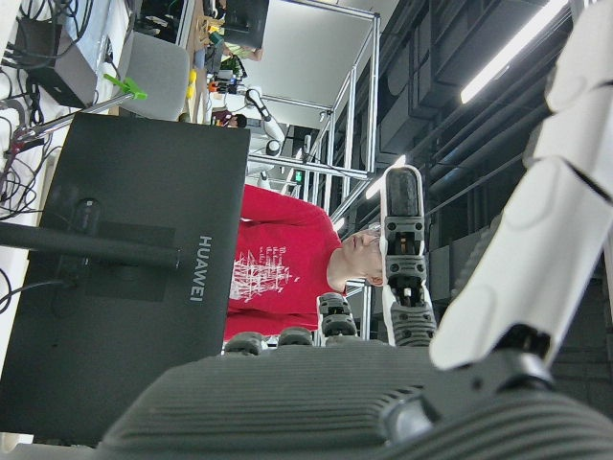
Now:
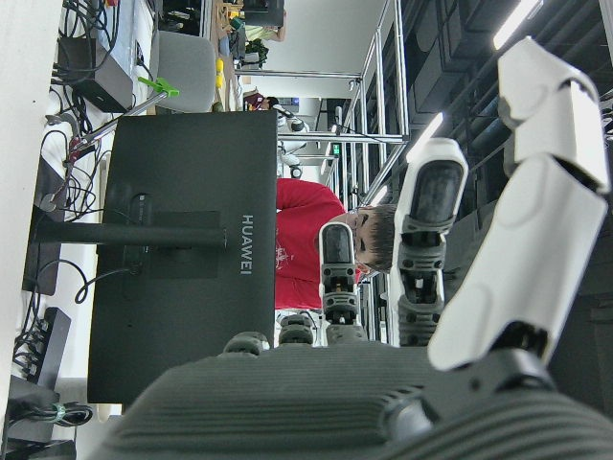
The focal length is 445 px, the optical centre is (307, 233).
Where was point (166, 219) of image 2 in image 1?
[113, 230]
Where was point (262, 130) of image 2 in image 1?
[233, 147]
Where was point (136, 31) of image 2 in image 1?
[109, 26]
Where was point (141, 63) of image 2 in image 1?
[109, 61]
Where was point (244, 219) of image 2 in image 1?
[201, 241]
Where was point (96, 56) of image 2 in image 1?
[59, 43]
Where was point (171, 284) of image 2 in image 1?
[110, 303]
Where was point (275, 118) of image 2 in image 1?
[248, 136]
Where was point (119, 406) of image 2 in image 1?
[28, 436]
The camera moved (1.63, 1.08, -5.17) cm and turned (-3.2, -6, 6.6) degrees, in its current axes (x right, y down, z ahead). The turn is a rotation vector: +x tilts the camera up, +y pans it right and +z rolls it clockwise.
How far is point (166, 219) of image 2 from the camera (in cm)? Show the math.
In image 1: (113, 230)
Lens distortion: small
Without the rotation = (113, 230) rotated by (3.2, 6, -6.6) degrees = (166, 225)
Disparity in y = 225 - 219 = 6 px, too small to triangulate
Depth by eye: about 80.5 cm
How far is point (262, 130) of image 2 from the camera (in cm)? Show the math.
In image 1: (233, 147)
Lens distortion: small
Without the rotation = (233, 147) rotated by (3.2, 6, -6.6) degrees = (269, 129)
Disparity in x = 269 - 262 = 7 px, too small to triangulate
Depth by eye: about 84.9 cm
